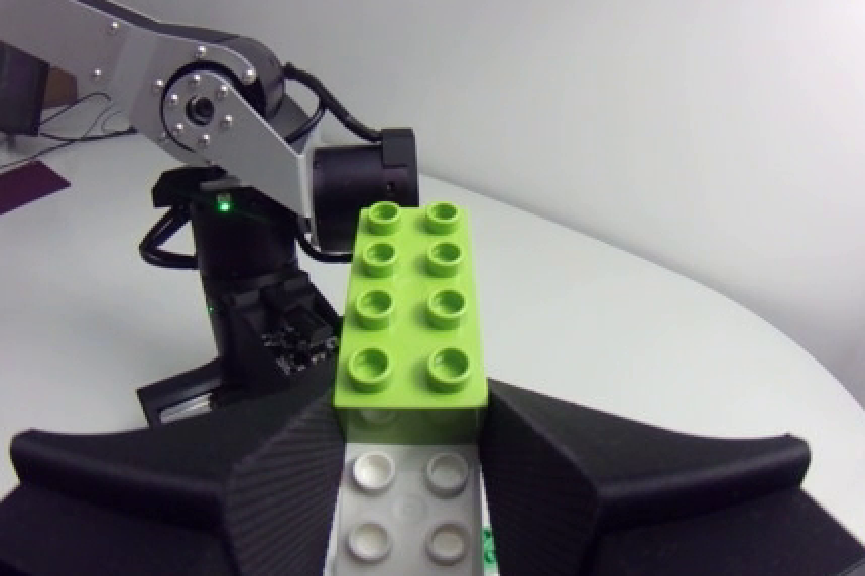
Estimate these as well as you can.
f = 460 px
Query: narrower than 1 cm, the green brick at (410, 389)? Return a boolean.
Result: False
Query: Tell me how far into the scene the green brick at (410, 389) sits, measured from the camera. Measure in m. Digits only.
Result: 0.096
